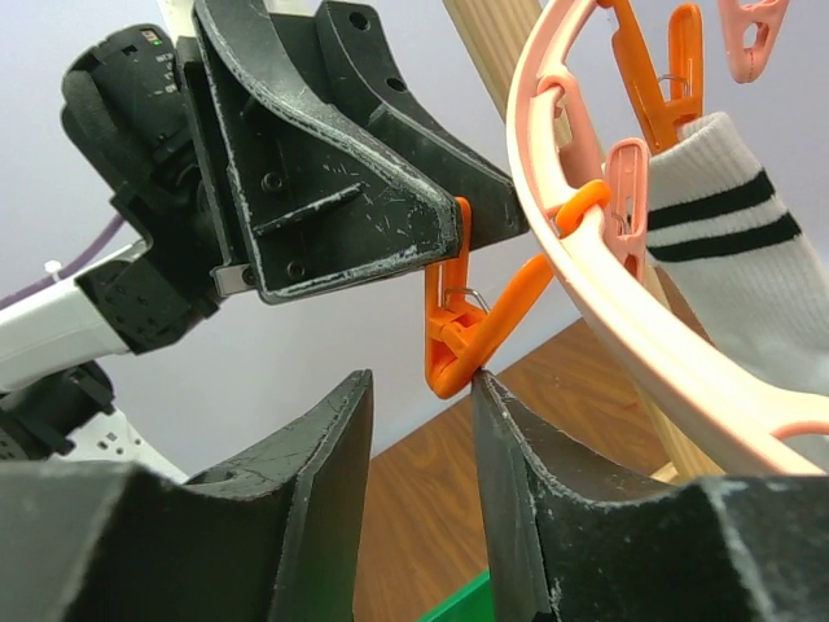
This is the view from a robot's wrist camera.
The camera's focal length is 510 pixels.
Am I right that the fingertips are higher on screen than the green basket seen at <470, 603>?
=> Yes.
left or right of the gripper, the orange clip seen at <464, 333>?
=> Should be right.
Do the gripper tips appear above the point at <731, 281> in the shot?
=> No.
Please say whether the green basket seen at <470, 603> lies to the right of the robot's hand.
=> yes
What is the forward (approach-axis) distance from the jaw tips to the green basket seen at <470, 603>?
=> Looks like 1.2 centimetres.
